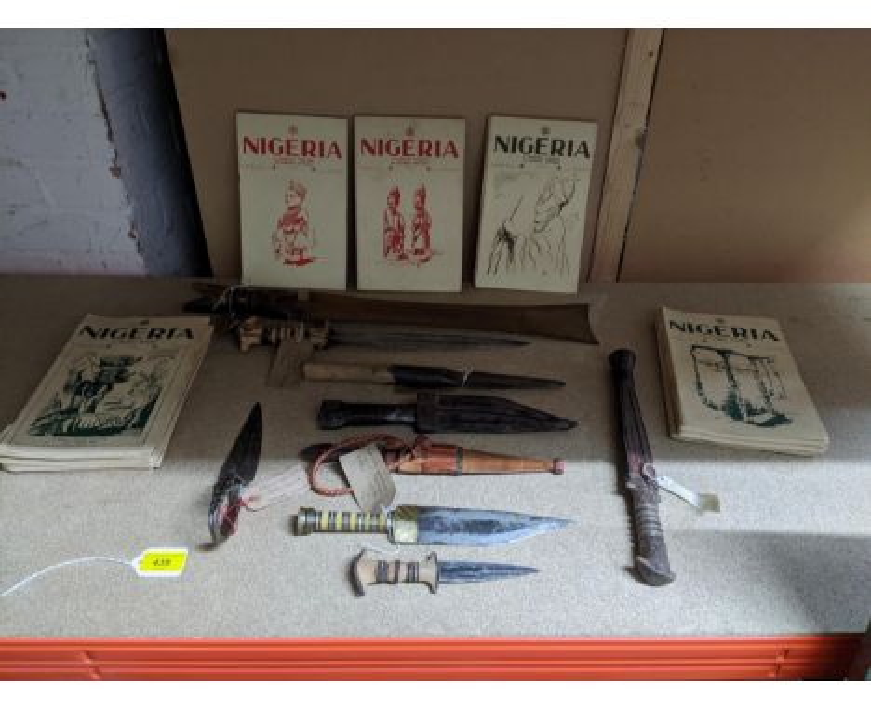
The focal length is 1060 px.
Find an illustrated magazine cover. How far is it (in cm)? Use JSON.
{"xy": [293, 200], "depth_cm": 136.4}
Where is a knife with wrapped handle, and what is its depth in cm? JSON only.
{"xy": [641, 475], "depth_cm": 113.3}
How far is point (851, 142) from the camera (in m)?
1.341
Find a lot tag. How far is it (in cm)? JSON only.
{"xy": [369, 479], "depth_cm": 114.1}
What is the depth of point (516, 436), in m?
1.203
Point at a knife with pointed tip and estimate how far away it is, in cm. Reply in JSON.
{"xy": [430, 525], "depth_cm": 109.0}
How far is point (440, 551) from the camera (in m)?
1.076
